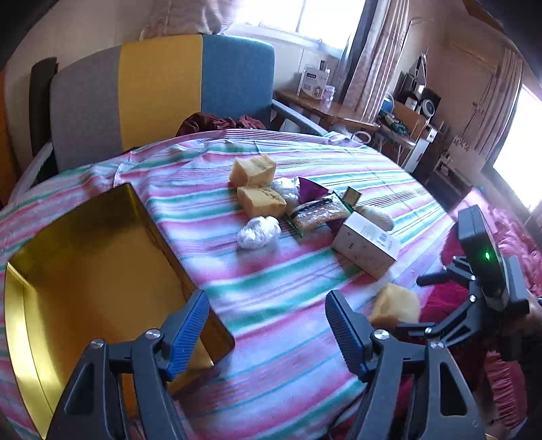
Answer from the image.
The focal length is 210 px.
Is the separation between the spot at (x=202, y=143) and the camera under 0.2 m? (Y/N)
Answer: N
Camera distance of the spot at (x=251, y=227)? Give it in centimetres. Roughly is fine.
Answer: 28 cm
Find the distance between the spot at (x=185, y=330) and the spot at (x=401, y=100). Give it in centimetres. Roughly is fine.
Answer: 273 cm
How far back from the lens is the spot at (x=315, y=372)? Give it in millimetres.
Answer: 190 mm
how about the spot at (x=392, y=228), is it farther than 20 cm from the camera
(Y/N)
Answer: Y
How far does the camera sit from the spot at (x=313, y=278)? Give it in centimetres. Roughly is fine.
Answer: 28 cm
